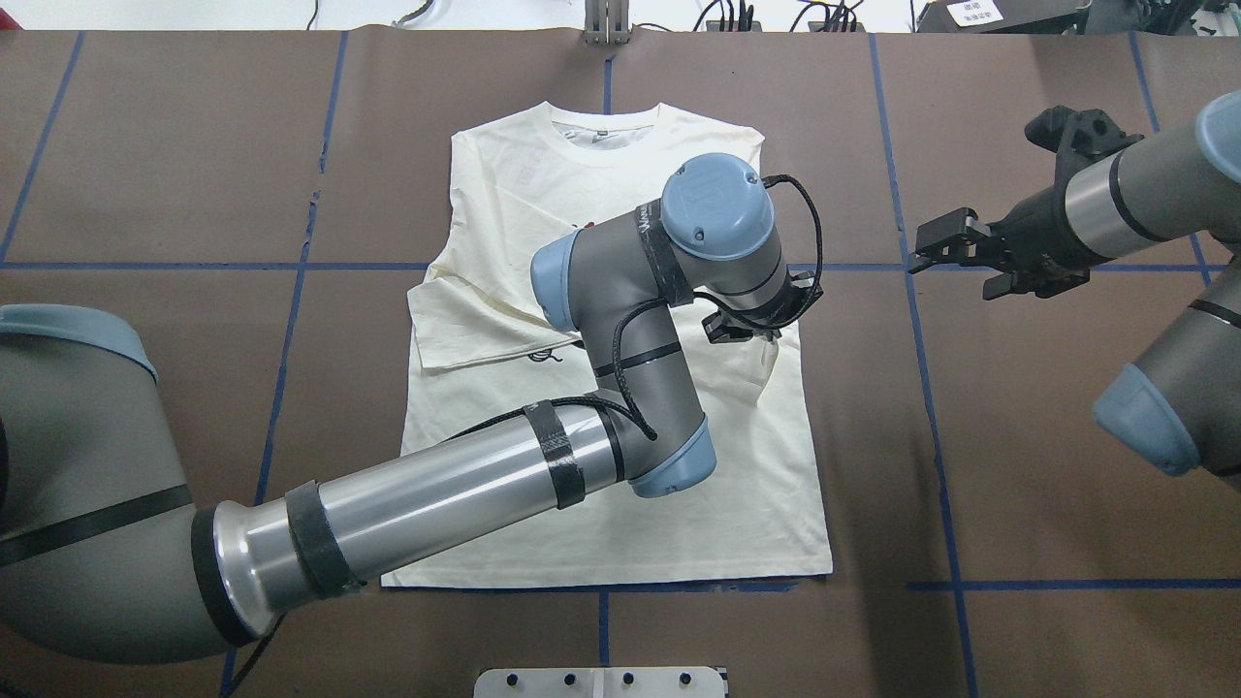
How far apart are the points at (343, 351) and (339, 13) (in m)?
0.697
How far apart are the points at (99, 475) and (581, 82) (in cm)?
80.8
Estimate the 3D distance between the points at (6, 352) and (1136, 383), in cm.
73.3
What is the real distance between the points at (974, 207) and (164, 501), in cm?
97.2
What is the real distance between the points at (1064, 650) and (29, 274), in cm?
133.8
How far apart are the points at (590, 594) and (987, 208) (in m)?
0.735
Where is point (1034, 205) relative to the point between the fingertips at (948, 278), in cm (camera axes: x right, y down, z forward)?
0.2, -4.6, -14.5
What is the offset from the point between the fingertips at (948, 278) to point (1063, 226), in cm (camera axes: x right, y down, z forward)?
1.8, -2.6, -15.5
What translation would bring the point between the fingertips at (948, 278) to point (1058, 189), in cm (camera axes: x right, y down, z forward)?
0.8, -5.4, -16.5
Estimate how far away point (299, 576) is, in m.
0.441
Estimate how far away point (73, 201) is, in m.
0.930
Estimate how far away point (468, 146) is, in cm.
94.0
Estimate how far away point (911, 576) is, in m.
0.765
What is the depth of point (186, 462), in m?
0.798
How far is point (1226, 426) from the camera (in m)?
0.460
